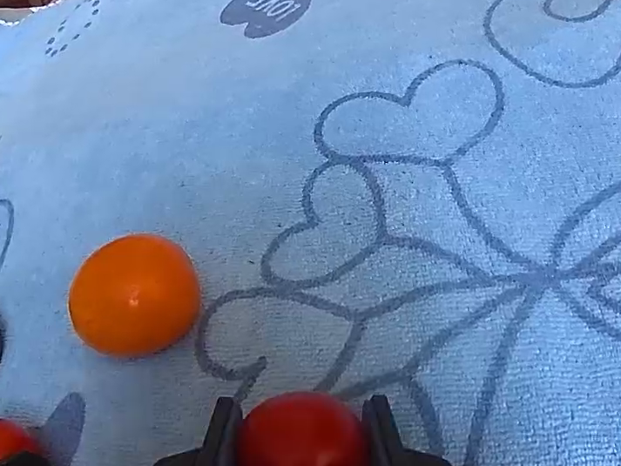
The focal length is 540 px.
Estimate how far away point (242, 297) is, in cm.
16.7
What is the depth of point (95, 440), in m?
0.150
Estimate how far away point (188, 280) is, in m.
0.156
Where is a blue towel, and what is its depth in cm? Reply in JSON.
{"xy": [536, 166], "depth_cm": 16.4}
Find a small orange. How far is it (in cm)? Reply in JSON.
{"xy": [134, 296], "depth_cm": 14.8}
